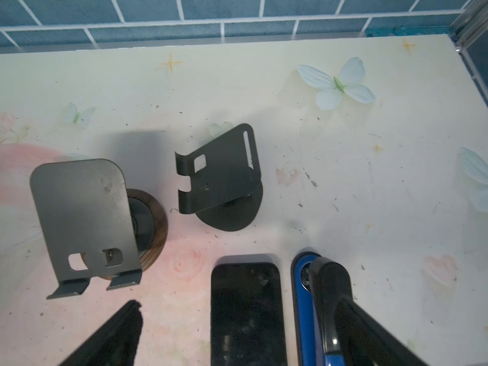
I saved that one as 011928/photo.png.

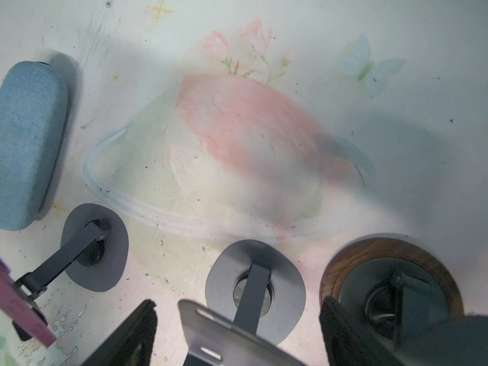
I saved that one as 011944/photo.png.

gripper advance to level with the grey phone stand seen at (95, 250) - 4 inches
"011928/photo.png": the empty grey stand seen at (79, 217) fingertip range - 6 inches
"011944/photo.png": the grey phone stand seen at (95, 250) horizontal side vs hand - left
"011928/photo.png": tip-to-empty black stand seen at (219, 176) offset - left: 0 inches / up: 1 inch / forward: 4 inches
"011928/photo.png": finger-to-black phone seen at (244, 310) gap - 5 inches
